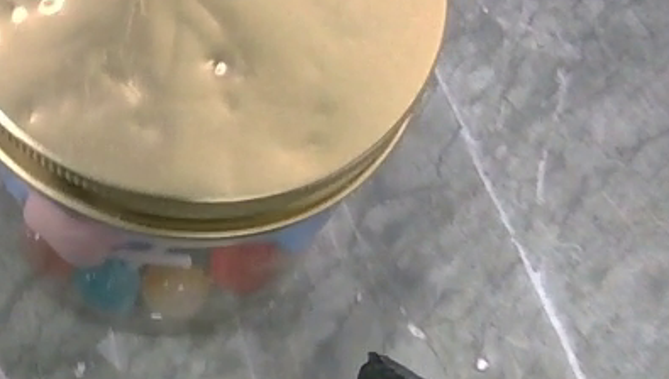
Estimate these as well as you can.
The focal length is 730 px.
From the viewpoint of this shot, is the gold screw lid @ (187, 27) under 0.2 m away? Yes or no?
Yes
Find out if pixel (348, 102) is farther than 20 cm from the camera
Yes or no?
No
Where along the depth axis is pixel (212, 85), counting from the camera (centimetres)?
Roughly 10.9 cm
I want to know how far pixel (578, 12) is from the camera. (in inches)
Roughly 9.7 in
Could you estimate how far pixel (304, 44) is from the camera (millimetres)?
Roughly 116 mm
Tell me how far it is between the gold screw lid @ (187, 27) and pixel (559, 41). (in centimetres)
Roughly 15.5 cm
